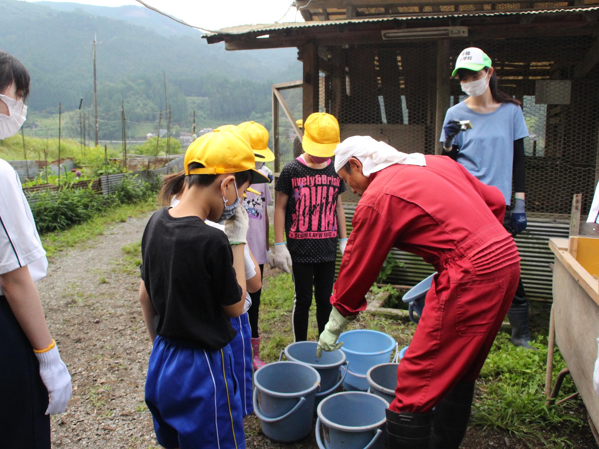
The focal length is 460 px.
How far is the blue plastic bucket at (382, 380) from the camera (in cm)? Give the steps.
Opposite edges: (389, 362), (389, 403)
Real size ≈ 24.4 cm
Size in pixels = 403 − 362 = 41 px
Depth = focal length × real size ÷ size in pixels = 460 × 24.4 ÷ 41 = 273.8 cm
